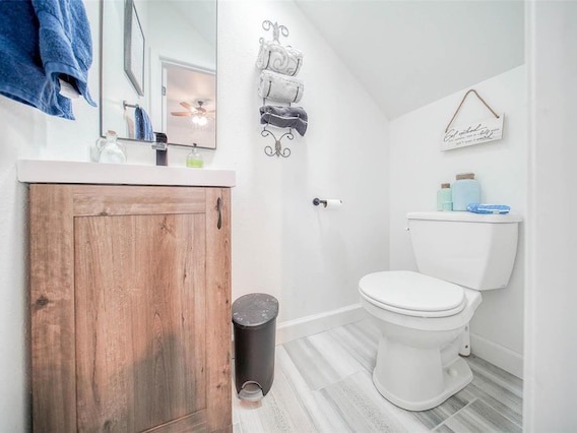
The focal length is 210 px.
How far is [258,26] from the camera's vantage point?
117 cm

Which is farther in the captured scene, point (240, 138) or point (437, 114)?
point (437, 114)

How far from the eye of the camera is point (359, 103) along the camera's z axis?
1513 mm

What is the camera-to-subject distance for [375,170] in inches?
63.0

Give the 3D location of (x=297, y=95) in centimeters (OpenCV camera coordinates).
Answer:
(4, -69, 118)

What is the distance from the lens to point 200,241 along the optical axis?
24.4 inches

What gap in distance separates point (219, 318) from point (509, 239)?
1280 mm

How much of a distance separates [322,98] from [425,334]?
4.43 ft

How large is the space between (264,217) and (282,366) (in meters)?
0.79

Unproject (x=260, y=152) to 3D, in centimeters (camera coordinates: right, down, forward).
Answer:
(-17, -37, 119)

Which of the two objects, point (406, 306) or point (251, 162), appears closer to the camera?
point (406, 306)

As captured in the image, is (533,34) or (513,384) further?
(513,384)

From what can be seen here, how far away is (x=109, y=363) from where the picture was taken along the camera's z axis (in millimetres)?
511

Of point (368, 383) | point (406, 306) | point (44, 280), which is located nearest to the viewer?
point (44, 280)

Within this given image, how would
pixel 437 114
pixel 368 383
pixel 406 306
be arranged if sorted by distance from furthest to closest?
pixel 437 114, pixel 368 383, pixel 406 306

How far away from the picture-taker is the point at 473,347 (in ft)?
4.02

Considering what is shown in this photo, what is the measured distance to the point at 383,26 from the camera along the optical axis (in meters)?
1.20

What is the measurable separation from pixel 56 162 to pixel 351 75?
5.42 ft

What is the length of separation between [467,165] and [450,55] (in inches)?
23.0

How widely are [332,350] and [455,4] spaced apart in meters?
1.82

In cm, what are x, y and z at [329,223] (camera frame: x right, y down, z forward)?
(26, 4, 141)

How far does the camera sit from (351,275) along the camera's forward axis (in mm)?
1507

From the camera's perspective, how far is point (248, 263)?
1165mm
